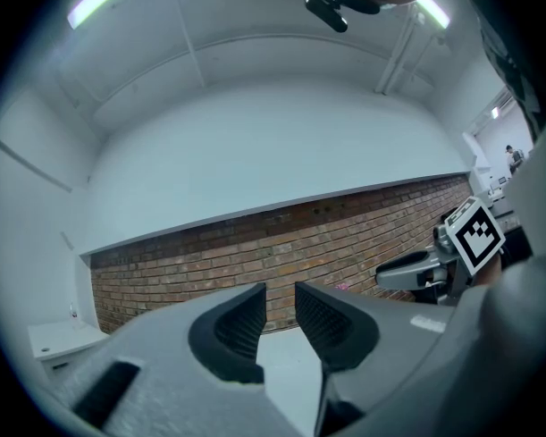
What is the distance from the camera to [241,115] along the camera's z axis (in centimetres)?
87.2

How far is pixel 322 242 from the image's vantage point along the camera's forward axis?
753 mm

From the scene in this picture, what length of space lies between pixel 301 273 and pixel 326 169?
609mm

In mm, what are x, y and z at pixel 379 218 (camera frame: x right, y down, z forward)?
(732, 0, 783)

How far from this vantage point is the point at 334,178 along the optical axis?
707 mm

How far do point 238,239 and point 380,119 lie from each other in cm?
163.2

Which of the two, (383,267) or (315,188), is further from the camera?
(315,188)

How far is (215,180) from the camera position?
0.719 metres

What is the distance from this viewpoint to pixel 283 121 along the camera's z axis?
33.10 inches

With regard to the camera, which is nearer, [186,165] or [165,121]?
[186,165]

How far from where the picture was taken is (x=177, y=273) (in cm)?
71.5

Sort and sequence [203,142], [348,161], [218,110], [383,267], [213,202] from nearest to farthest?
[383,267] < [213,202] < [348,161] < [203,142] < [218,110]

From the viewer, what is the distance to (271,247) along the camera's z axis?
2.478 feet

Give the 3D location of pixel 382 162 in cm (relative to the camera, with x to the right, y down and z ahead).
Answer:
(76.0, -39.7, 74.5)

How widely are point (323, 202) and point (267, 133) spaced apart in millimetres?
586

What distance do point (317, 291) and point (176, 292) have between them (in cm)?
96.7

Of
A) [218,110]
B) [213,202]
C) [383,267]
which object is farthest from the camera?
[218,110]

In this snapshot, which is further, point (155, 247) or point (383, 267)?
point (155, 247)

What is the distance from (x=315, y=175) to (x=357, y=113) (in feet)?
2.879

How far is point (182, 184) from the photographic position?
72.0 centimetres

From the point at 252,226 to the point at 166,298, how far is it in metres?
0.742

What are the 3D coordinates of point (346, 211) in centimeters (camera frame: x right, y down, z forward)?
(47.3, -4.6, 80.4)

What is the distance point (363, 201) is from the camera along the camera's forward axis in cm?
82.0
